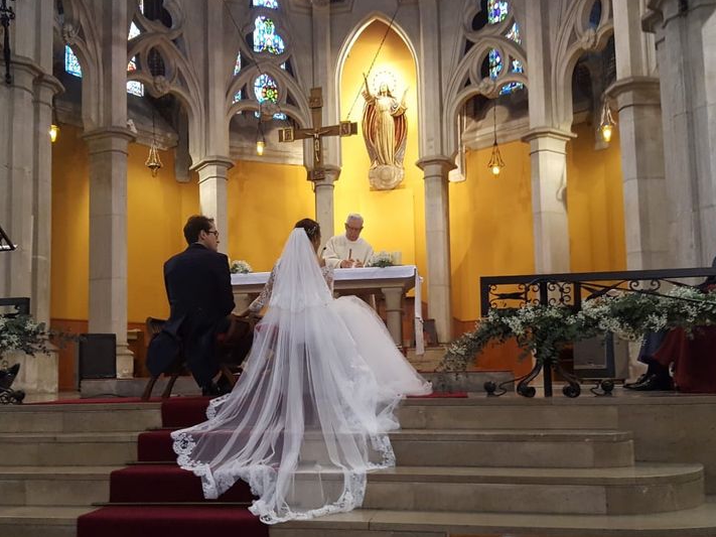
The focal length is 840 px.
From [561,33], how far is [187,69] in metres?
6.38

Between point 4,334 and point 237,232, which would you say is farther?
point 237,232

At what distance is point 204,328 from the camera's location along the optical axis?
268 inches

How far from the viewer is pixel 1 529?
4.98 meters

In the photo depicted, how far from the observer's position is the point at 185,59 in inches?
582

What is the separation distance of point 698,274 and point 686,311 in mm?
286

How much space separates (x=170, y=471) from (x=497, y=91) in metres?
11.1

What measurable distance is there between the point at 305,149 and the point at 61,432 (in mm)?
9697

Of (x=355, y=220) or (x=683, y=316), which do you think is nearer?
(x=683, y=316)

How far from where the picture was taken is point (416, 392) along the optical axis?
669 cm

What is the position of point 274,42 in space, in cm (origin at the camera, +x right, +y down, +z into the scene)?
(-158, -427, 1596)

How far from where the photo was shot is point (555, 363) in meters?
6.16

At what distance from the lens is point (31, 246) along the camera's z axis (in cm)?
1036

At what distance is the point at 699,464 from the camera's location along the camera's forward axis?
548 centimetres

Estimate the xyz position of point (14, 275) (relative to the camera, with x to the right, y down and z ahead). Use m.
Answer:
(-3.82, 0.08, 9.33)

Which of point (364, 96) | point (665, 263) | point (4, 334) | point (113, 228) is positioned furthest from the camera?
point (364, 96)

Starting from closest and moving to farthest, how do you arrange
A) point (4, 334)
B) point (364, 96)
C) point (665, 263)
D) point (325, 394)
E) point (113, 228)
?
point (325, 394) → point (4, 334) → point (665, 263) → point (113, 228) → point (364, 96)

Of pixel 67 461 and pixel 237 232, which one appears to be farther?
pixel 237 232

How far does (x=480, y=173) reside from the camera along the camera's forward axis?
15.8 m

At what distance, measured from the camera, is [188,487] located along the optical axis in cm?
519

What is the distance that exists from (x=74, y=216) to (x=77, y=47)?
310cm

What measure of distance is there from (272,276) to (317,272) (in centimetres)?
57

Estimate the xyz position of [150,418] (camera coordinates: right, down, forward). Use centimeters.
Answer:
(-151, 110, 613)
